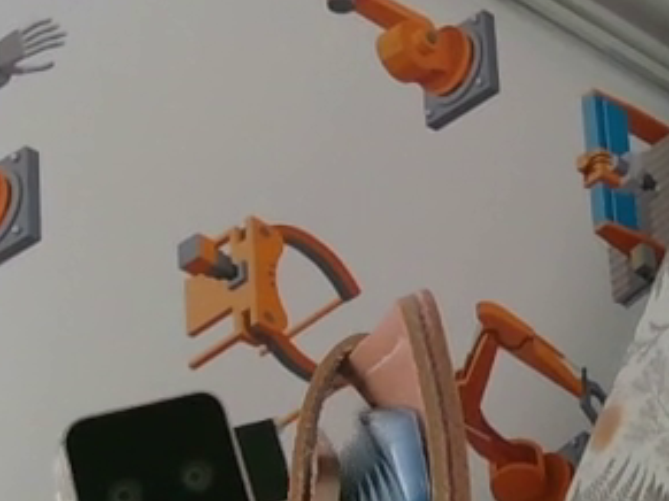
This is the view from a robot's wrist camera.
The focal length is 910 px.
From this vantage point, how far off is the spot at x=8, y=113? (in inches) Approx. 29.6 inches
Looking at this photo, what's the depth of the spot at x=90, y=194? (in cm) Approx. 75.1 centimeters
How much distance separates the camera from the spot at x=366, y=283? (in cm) Approx. 78.0 centimeters
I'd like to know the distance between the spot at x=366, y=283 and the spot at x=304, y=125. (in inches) Approx. 5.8 inches
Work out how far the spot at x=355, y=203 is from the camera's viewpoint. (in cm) Approx. 78.8 centimeters
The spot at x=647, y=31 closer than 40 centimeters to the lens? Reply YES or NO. NO
